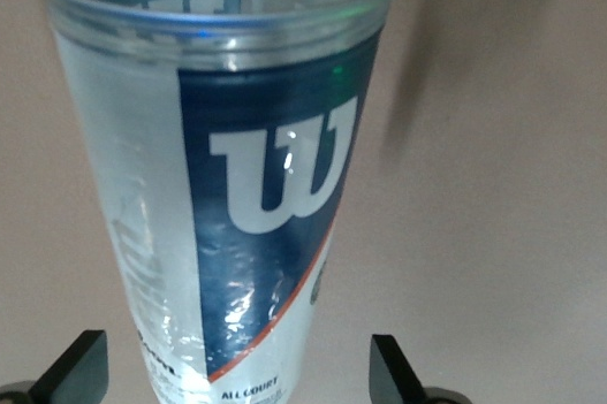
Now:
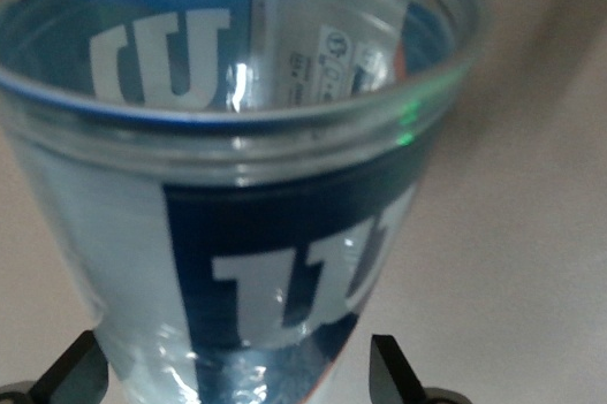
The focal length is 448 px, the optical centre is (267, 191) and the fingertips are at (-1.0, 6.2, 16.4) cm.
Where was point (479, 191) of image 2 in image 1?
[436, 154]
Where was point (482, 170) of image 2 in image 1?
[433, 133]
